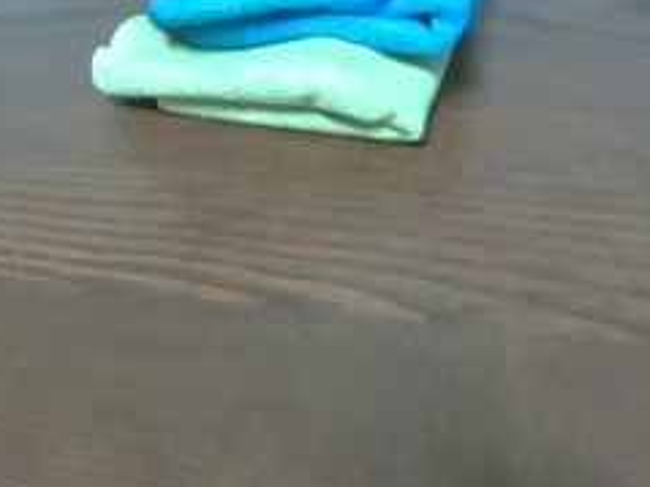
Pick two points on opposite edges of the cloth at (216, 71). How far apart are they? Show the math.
Physical size: about 16.1 cm
Edge pixels: (93, 56), (430, 99)
Size in pixels = sqrt((430 - 93)^2 + (99 - 56)^2) = 340 px
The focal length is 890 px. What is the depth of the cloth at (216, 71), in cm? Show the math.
Depth = focal length * physical size / size in pixels = 890 * 16.1 / 340 = 42.1 cm
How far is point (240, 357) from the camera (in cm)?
31.4
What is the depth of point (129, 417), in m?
0.300
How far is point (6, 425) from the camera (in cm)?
30.4
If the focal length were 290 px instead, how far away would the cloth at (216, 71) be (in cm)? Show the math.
Depth = focal length * physical size / size in pixels = 290 * 16.1 / 340 = 13.7 cm
